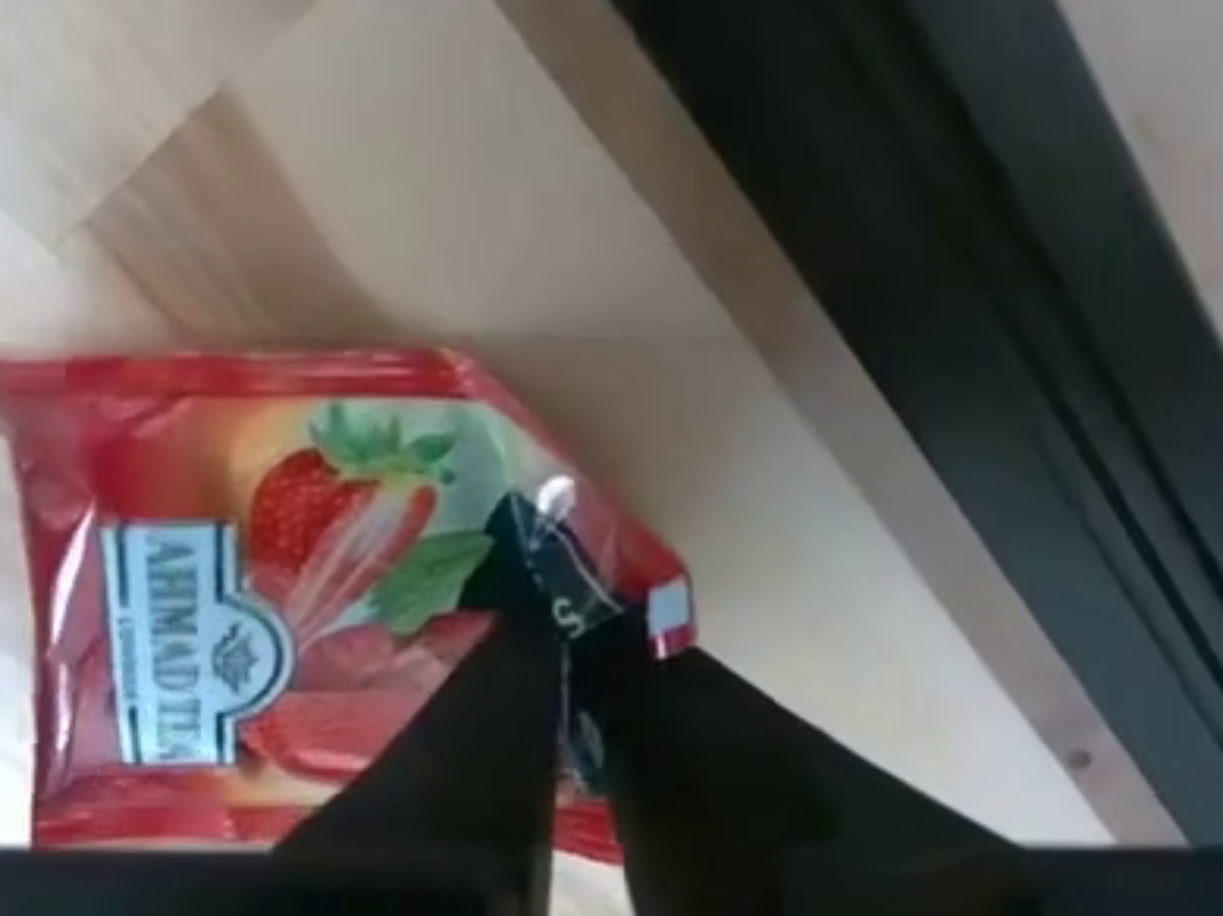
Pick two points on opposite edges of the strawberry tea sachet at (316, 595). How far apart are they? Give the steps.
Physical size ≈ 6.6 cm
Edges: (34, 602), (686, 588)
Apparent size = √((686 − 34)² + (602 − 588)²) = 652 px
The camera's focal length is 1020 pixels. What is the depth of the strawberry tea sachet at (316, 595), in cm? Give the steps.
Distance from the camera = focal length × physical size / apparent size = 1020 × 6.6 / 652 = 10.3 cm
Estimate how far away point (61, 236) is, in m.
0.087
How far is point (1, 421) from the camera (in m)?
0.097
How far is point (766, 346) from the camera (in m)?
0.088
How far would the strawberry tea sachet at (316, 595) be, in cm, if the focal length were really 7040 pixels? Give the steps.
Distance from the camera = focal length × physical size / apparent size = 7040 × 6.6 / 652 = 71.3 cm
